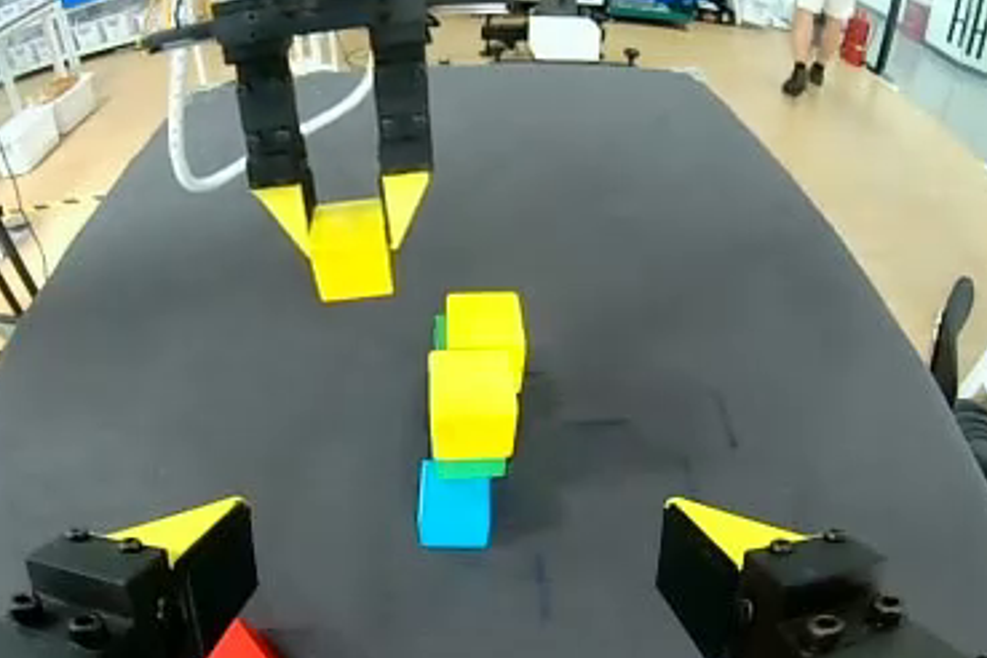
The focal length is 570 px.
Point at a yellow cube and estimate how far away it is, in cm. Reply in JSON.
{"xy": [474, 402], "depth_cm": 19.3}
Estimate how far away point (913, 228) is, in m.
1.78
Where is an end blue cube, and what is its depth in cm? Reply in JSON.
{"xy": [450, 504], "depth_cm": 22.9}
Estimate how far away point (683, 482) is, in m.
0.26
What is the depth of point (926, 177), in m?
2.10
